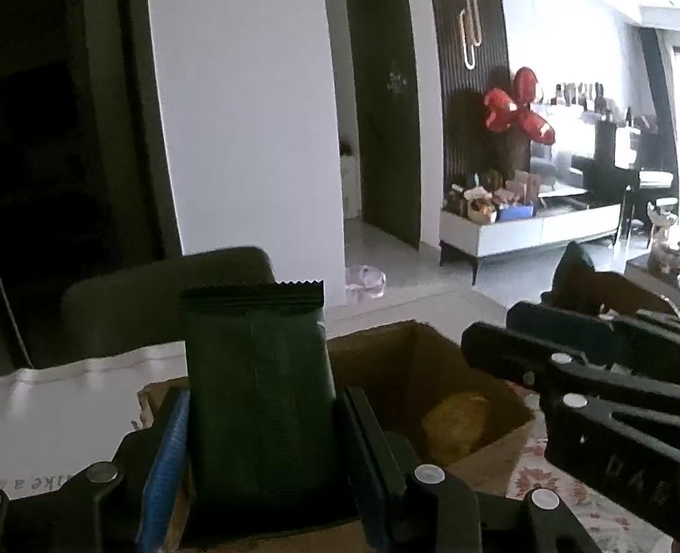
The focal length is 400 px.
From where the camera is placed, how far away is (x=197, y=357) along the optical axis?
0.389ft

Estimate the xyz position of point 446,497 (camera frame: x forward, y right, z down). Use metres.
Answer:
(0.069, 0.023, 0.042)

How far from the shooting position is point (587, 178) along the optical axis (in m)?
3.163

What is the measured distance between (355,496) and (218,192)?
1297 millimetres

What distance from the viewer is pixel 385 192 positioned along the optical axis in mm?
3339

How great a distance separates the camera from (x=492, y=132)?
2.575 m

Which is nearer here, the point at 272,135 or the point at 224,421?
the point at 224,421

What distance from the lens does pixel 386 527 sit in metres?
0.066

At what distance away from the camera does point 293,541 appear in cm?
15.9

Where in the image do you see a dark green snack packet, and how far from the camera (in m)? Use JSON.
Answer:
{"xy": [257, 408], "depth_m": 0.110}

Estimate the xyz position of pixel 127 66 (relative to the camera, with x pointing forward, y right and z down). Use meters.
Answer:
(1.054, -0.656, -0.706)

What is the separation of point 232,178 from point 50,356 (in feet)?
3.436

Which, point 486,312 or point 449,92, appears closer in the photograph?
point 486,312

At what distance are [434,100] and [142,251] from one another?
204.5cm

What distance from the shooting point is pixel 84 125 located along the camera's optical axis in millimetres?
1139

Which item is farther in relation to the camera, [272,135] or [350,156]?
[350,156]

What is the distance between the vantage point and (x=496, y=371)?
0.139m

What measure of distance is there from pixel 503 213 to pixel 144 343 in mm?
2275
